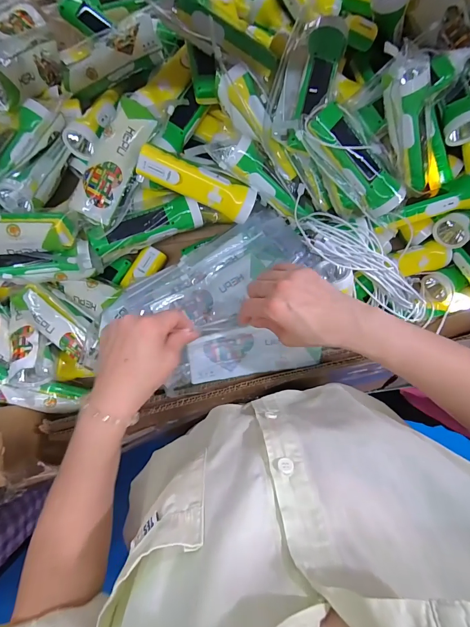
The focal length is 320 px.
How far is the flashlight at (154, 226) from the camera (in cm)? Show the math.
Endpoints: (93, 250), (200, 206)
Actual size ≈ 17.7 cm
Size in pixels = √((200 - 93)² + (250 - 206)²) = 116 px
Depth = focal length × actual size / size in pixels = 320 × 17.7 / 116 = 48.8 cm
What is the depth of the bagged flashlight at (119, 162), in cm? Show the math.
Endpoints: (142, 104), (86, 220)
Actual size ≈ 18.3 cm
Size in pixels = √((142 - 86)² + (220 - 104)²) = 129 px
Depth = focal length × actual size / size in pixels = 320 × 18.3 / 129 = 45.4 cm
